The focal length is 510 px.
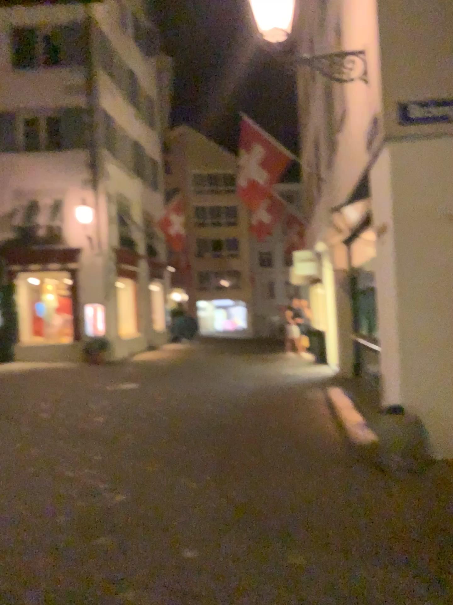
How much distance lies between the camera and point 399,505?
370 centimetres

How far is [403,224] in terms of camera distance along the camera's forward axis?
15.9 ft

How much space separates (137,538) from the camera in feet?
11.0

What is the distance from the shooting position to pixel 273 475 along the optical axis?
439cm

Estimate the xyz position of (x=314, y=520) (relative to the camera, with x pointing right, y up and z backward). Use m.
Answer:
(0.61, -1.54, -3.53)

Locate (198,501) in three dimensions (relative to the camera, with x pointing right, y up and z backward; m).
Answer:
(-0.21, -1.57, -3.92)

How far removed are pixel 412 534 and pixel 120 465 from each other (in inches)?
104

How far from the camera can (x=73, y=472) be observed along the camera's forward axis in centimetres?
462

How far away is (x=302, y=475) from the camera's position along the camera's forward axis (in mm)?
4359

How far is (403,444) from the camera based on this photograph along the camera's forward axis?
455cm

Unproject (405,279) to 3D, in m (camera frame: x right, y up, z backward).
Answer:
(1.68, 0.16, -4.75)

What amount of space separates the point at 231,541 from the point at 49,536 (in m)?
1.22

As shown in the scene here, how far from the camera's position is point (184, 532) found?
342cm

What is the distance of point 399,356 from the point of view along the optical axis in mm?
4781
